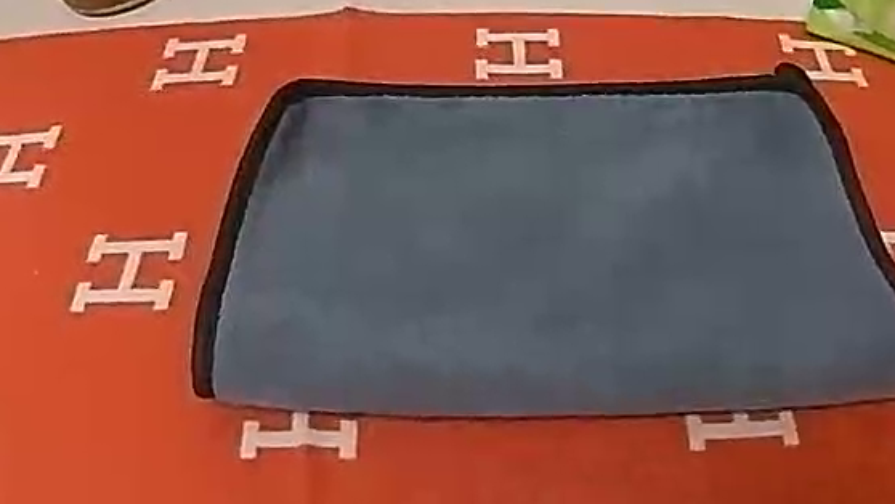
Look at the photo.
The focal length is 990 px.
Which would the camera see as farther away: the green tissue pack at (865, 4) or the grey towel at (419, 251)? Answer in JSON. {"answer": "green tissue pack"}
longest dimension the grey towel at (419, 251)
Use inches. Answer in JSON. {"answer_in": 11.5}
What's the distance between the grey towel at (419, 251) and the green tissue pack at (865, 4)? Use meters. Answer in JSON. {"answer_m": 0.295}
